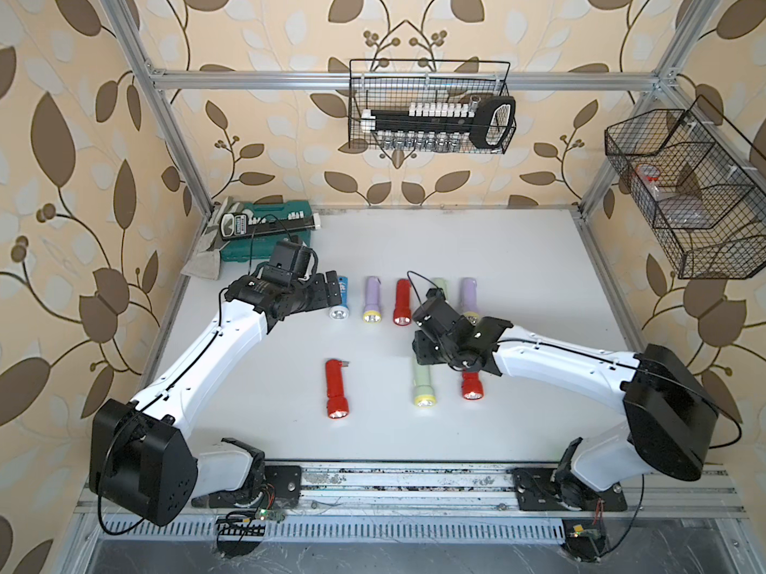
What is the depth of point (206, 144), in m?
1.095
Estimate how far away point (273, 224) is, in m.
1.098
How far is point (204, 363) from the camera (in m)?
0.475
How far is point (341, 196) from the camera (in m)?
1.239
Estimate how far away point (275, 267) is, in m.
0.630
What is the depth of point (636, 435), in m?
0.453
